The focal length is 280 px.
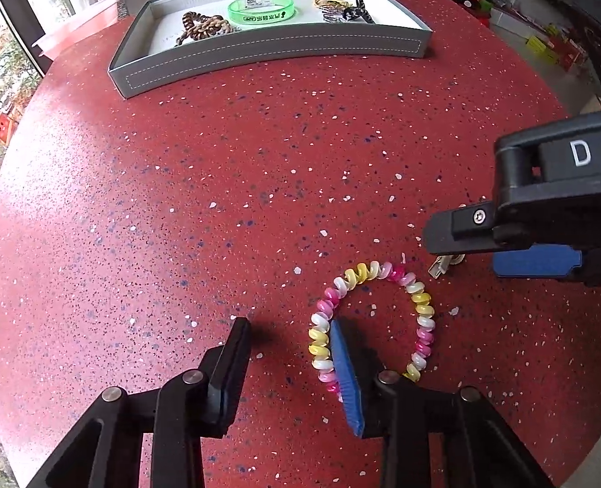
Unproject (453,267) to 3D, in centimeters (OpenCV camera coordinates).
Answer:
(8.8, 1.3, 14.0)

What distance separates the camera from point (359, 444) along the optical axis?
10.7 centimetres

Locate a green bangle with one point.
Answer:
[262, 10]

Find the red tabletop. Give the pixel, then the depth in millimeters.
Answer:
(198,195), 149 millimeters

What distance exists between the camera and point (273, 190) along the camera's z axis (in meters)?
0.151

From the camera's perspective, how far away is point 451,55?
8.85 inches

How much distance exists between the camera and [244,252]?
0.139m

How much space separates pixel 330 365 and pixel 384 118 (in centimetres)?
16.3

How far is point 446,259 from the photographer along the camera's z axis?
13.1 cm

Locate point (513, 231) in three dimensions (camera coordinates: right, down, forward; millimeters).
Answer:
(63, -4, 63)

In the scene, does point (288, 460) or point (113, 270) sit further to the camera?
point (113, 270)

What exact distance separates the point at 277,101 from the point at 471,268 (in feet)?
0.553

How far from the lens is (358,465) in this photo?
10.3cm

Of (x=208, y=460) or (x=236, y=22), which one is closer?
(x=208, y=460)

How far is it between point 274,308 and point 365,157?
10.5 cm

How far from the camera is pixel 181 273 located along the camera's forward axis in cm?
13.4

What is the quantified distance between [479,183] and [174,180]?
0.666 ft

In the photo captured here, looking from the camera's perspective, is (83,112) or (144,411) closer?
(144,411)

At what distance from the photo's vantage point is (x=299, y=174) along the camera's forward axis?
0.155 metres

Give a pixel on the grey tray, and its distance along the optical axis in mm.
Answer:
(269, 50), 185 mm
